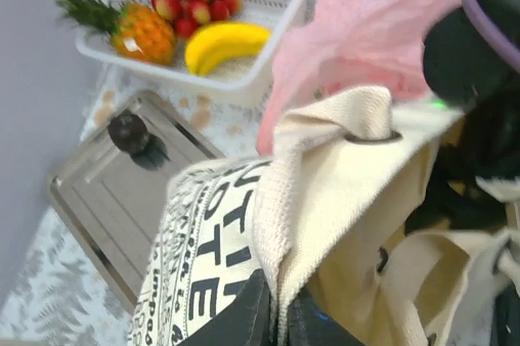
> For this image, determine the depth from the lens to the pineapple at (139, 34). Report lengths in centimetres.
Maybe 63.1cm.
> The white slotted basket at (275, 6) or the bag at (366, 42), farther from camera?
The white slotted basket, it's more distant.
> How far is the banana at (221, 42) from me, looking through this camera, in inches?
It's about 24.7in away.
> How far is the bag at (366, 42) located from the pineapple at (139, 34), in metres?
Just about 0.374m.
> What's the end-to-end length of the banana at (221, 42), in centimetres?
around 13.0cm
